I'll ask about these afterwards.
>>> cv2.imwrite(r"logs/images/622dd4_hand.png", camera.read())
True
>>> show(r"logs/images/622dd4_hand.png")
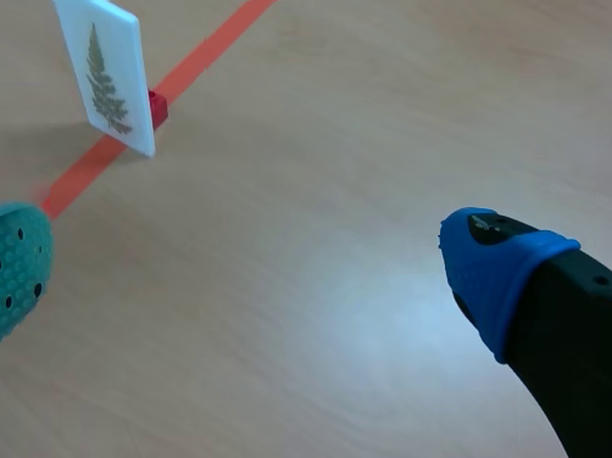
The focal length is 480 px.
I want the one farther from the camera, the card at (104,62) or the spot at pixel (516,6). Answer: The spot at pixel (516,6)
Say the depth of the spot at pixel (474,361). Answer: About 29.8 centimetres
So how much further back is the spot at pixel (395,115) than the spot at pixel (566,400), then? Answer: About 30.0 centimetres
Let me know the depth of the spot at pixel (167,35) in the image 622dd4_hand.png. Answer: About 38.8 centimetres
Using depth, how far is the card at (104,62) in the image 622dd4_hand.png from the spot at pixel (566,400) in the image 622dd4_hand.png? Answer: About 28.3 centimetres
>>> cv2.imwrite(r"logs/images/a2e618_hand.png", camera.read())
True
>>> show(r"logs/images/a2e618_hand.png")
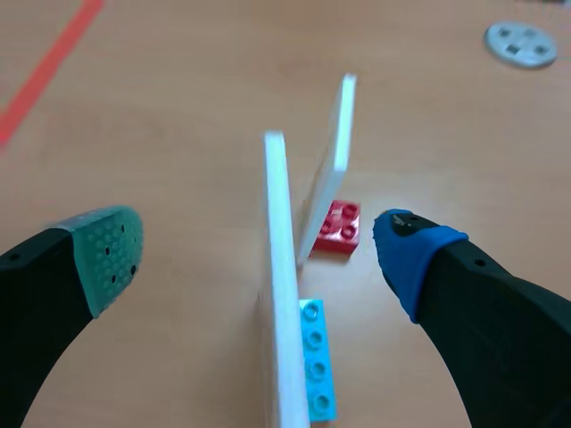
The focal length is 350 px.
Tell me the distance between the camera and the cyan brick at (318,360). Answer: About 19.6 centimetres
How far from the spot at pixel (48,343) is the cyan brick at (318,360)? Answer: About 14.2 centimetres
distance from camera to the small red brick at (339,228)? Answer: About 24.6 centimetres
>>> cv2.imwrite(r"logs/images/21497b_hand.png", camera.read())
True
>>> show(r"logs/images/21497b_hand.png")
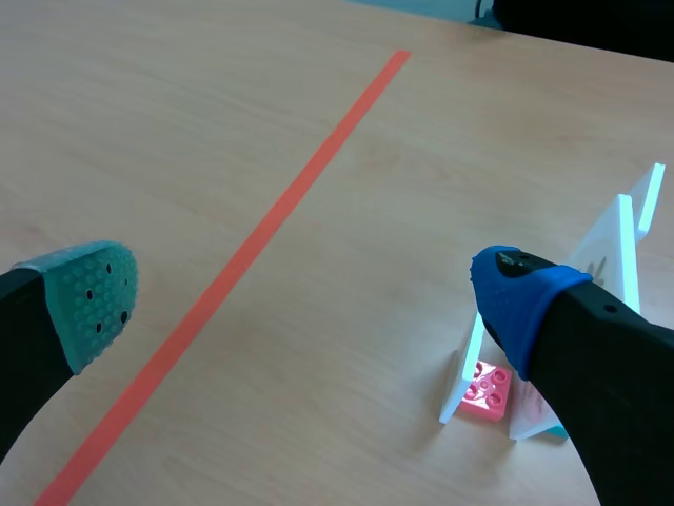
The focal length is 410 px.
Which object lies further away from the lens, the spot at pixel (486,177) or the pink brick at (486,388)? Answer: The spot at pixel (486,177)
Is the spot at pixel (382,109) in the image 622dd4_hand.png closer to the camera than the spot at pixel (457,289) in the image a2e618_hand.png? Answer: Nope
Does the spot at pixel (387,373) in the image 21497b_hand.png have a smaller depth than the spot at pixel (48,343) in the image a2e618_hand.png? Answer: Nope
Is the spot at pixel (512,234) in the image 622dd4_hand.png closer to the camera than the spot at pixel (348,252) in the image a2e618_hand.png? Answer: Yep
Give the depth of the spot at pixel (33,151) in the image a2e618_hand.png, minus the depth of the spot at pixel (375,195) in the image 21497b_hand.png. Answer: -12.4 centimetres
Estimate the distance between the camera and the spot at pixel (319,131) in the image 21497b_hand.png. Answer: About 46.2 centimetres
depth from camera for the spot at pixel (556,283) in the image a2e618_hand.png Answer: About 25.1 centimetres
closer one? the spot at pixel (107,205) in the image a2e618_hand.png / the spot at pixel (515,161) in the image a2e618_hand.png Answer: The spot at pixel (107,205) in the image a2e618_hand.png
